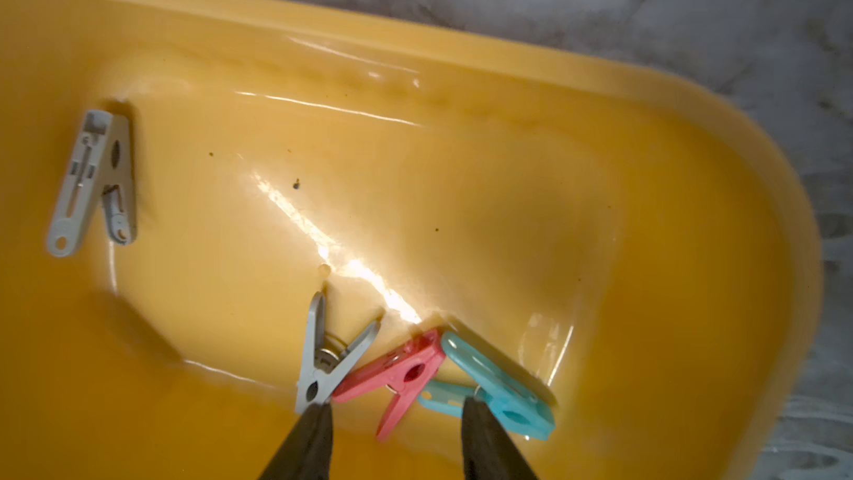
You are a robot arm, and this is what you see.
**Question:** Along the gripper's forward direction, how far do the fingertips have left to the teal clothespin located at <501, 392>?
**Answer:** 3.7 centimetres

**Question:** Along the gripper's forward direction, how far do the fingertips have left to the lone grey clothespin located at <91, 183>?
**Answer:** 6.7 centimetres

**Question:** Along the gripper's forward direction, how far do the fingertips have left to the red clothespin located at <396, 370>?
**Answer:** 4.3 centimetres

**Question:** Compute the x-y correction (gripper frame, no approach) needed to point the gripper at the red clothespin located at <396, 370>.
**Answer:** left by 0.2 centimetres, down by 3.0 centimetres

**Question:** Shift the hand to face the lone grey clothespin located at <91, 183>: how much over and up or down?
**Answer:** left by 12.3 centimetres, up by 3.8 centimetres

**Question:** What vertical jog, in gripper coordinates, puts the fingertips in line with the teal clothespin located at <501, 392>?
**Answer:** down by 3.4 centimetres

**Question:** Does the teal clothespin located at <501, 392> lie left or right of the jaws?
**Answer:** right

